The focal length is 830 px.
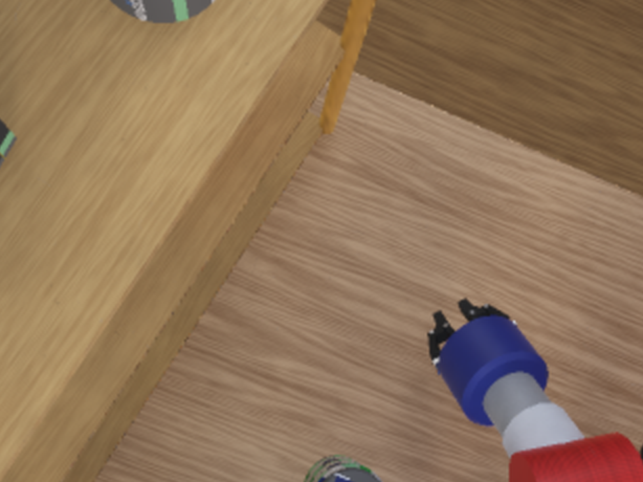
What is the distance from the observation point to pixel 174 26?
0.48 meters

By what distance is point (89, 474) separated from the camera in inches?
33.11

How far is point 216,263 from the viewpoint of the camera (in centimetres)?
89.1

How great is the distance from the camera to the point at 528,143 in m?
1.61

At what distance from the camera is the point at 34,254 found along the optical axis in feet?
1.49

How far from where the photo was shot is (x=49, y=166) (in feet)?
1.52
